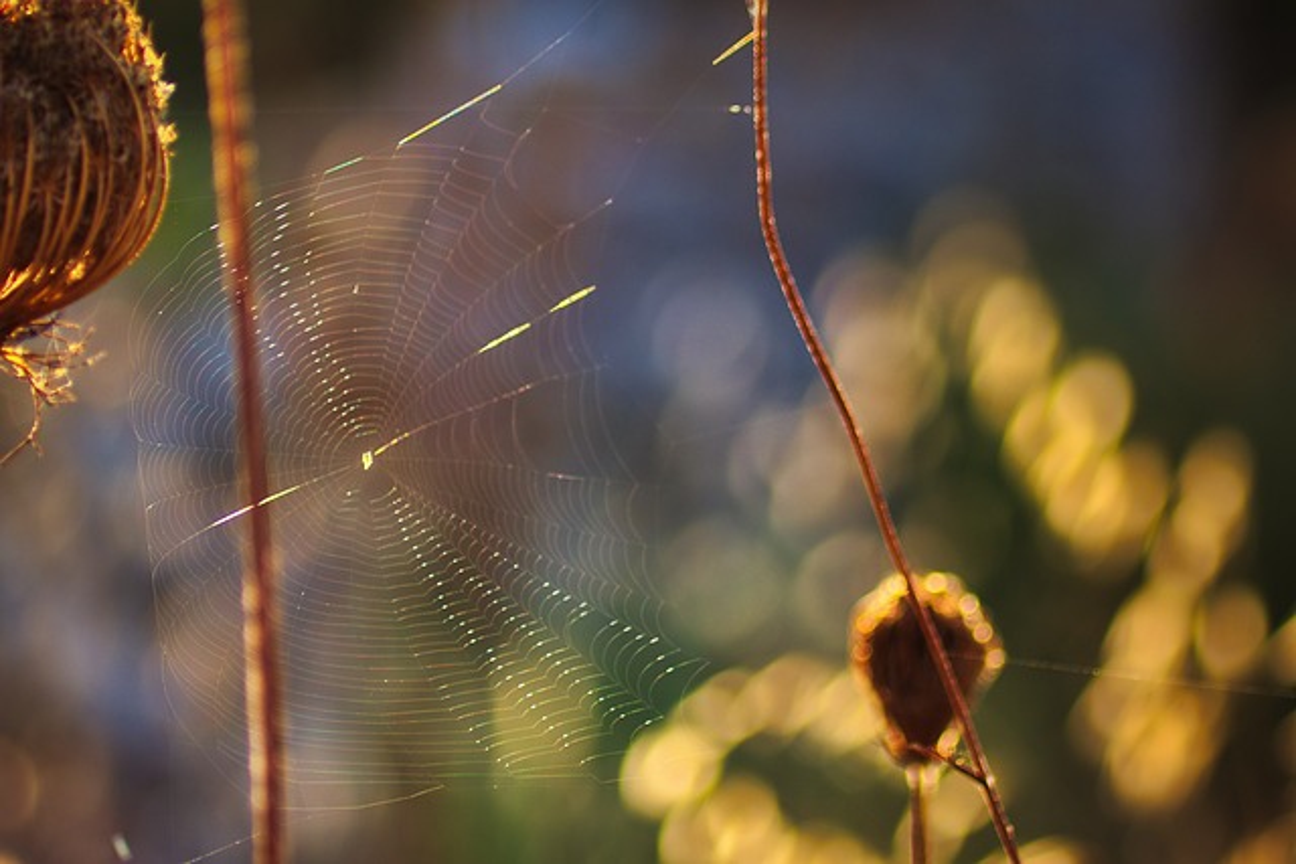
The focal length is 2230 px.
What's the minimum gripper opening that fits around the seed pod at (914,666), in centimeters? 4.0 cm.
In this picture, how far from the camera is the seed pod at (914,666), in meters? 0.586 m.
